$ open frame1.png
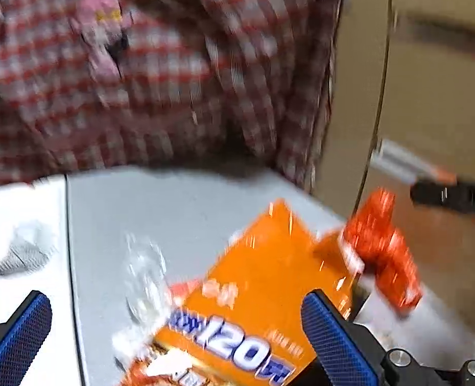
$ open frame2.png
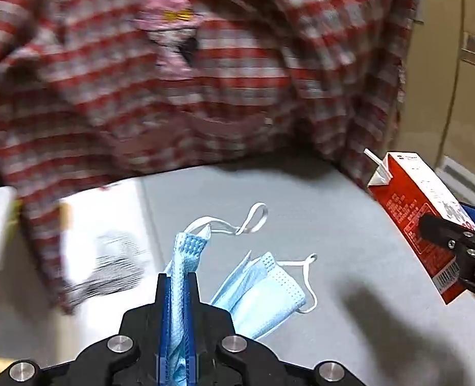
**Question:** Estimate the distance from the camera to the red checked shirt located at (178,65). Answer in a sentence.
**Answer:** The red checked shirt located at (178,65) lies at roughly 48.7 centimetres from the camera.

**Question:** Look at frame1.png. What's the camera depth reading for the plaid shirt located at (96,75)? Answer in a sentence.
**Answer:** The camera depth at the plaid shirt located at (96,75) is 47.5 centimetres.

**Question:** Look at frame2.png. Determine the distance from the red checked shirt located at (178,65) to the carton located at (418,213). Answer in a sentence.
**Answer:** The red checked shirt located at (178,65) and the carton located at (418,213) are 42.6 centimetres apart.

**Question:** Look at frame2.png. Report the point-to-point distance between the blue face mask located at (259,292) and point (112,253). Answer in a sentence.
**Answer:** Point (112,253) lies at a distance from the blue face mask located at (259,292) of about 28.1 centimetres.

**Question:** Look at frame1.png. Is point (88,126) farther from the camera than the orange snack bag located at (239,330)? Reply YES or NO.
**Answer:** YES.

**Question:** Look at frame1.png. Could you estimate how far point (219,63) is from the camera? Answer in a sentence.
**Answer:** Seen from the camera, point (219,63) lies at a depth of 43.3 centimetres.

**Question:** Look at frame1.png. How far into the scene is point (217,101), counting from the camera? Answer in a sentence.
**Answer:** The z-distance from the camera to point (217,101) is 50.8 centimetres.

